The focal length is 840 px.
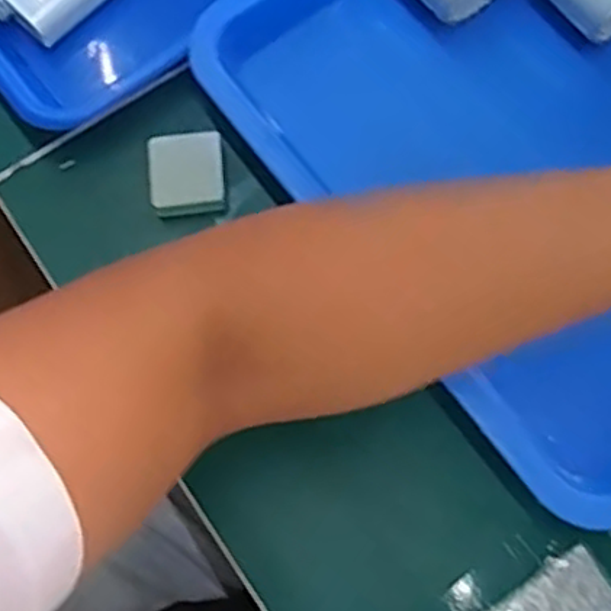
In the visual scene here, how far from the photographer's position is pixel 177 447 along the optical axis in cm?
28.4

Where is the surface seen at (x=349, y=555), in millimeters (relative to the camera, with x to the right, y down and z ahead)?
(21, 119, 415)

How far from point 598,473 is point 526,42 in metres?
0.244

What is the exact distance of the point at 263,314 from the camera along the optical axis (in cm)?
29.4

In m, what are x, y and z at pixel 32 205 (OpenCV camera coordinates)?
(-0.146, -0.054, 0.454)

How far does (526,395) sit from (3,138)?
1.015 ft

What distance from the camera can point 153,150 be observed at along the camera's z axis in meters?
0.446

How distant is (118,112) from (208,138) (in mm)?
58

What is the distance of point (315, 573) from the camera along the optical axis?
0.411 m

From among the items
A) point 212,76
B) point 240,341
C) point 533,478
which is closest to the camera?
point 240,341

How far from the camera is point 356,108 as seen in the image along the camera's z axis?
1.622 feet

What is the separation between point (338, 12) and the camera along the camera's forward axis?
476 mm

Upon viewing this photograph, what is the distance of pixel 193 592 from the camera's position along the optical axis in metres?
0.557

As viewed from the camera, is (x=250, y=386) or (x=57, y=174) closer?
(x=250, y=386)

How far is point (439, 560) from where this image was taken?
1.343ft

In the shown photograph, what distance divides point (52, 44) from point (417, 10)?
0.207m

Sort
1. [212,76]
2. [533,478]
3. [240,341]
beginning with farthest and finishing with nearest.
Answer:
[212,76]
[533,478]
[240,341]

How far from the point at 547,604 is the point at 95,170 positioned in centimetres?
31.5

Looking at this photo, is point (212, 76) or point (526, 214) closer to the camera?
point (526, 214)

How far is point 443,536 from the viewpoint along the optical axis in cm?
41.3

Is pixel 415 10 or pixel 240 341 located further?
pixel 415 10

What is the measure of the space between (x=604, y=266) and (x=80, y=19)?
0.327 m

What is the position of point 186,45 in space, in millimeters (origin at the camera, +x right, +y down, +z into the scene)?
(-64, -140, 448)
